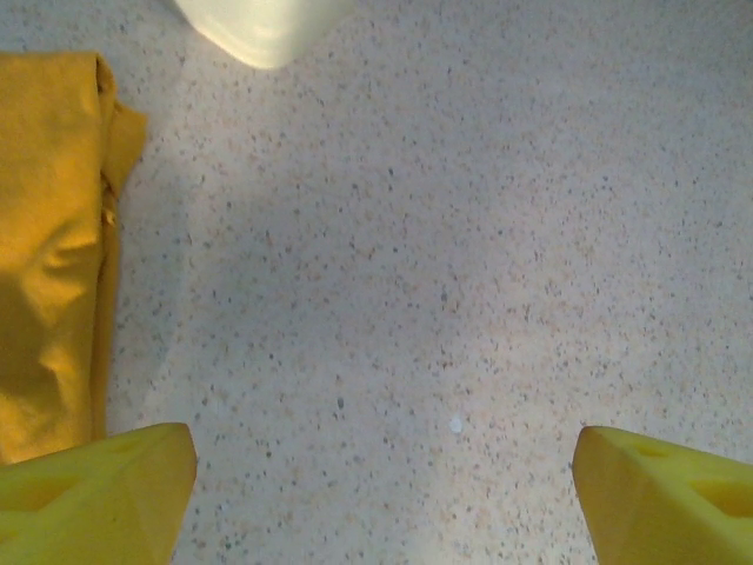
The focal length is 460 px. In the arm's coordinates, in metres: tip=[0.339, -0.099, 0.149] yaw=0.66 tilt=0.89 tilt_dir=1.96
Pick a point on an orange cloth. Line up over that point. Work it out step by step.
Orange cloth: at (72, 141)
Spot straight below the gripper: (291, 455)
Gap right in the image ≈ -0.110 m
Gap up in the image ≈ 0.127 m
Image right, in the arm's axes = (cos(yaw), sin(yaw)) = (cos(0.66), sin(0.66)) = (0.790, 0.613)
Image up, in the arm's axes = (-sin(yaw), cos(yaw)) = (-0.613, 0.790)
Move = gap right · image right + gap up · image up = -0.110 · (0.790, 0.613) + 0.127 · (-0.613, 0.790) = (-0.165, 0.033) m
Goal = tip + move = (0.339, -0.099) + (-0.165, 0.033) = (0.174, -0.066) m
Distance to move = √((-0.165)² + 0.033²) = 0.168 m
Already lined up (within 0.02 m)? 0.168 ≥ 0.02, so no
